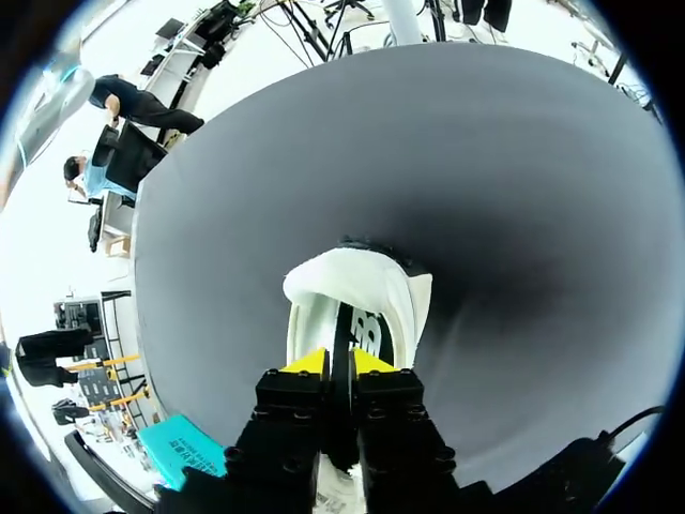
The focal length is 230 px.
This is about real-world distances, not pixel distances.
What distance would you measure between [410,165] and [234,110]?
12.77 inches

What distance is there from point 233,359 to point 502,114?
0.45 metres

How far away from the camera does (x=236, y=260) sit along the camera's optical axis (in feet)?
0.89

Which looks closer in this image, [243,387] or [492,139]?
[492,139]

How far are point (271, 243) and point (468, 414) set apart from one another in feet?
0.93

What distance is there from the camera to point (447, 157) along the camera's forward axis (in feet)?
0.58

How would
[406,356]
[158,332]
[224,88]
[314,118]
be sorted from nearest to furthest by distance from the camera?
1. [406,356]
2. [314,118]
3. [158,332]
4. [224,88]

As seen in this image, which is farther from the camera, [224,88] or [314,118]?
[224,88]

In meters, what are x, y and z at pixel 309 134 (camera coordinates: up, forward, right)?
(0.151, 0.235, -0.036)

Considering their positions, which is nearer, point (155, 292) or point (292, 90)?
point (292, 90)

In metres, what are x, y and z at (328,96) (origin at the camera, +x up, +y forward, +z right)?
(0.208, 0.228, -0.016)

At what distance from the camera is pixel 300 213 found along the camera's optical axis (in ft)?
0.77

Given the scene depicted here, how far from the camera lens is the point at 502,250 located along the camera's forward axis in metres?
0.16

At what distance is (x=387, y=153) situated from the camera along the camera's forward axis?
0.20 meters

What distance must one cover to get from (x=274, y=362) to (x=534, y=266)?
293mm

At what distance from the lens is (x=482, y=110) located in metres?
0.16

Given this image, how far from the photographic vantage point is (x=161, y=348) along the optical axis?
391mm

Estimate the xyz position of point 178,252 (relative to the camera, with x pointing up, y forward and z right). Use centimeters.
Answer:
(1.9, 34.1, -30.1)

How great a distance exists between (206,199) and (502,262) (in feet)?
1.31

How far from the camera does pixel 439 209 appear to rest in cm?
18.1

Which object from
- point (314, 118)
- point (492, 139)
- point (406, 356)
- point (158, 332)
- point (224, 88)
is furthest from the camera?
point (224, 88)

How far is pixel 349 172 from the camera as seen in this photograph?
215 millimetres

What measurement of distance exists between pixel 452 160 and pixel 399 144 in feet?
0.18
